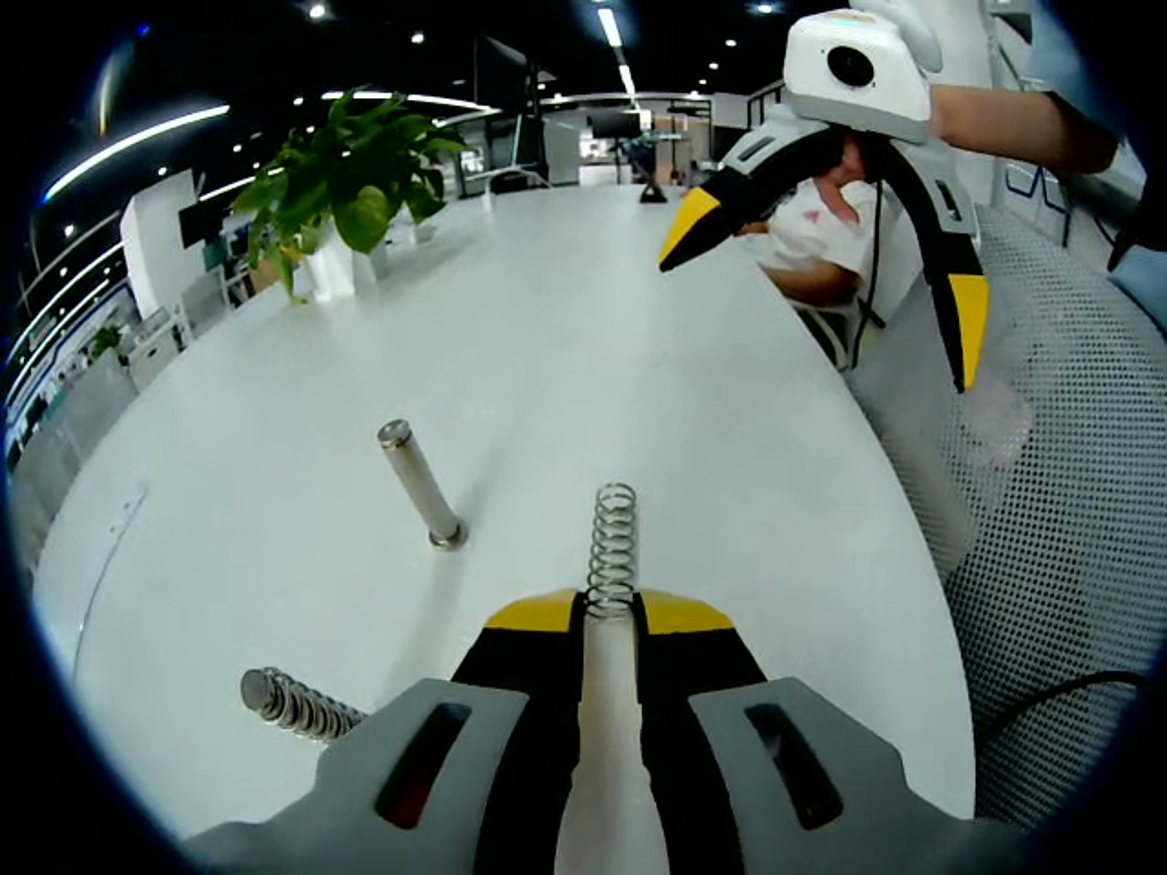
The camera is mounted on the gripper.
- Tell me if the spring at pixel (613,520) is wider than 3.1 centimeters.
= No
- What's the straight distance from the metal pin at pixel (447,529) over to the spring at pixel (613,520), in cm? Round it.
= 7
